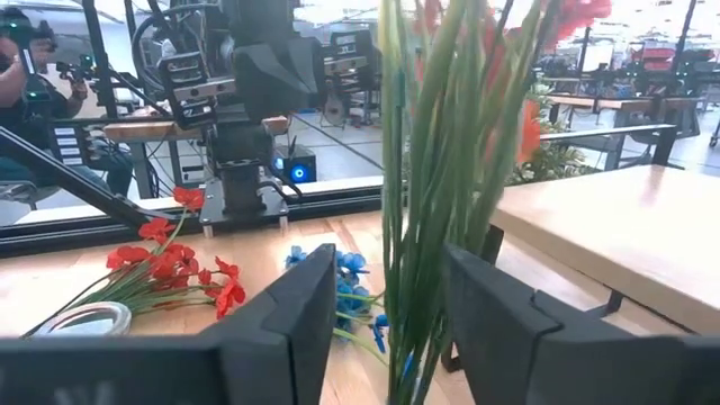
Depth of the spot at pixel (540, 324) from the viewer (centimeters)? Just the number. 6.2
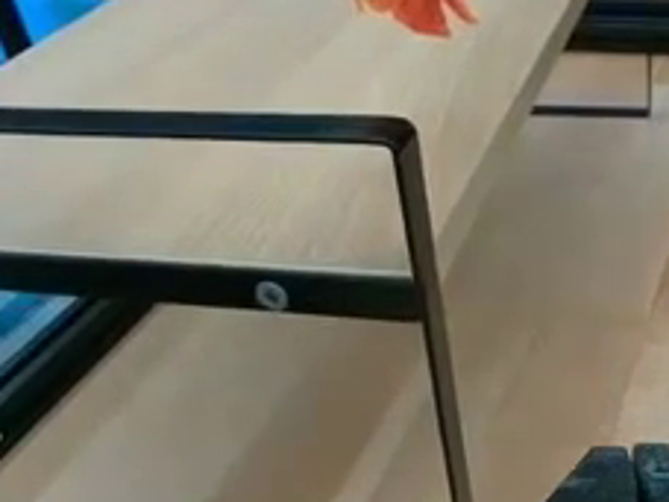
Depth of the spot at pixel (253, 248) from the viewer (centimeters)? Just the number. 23.5
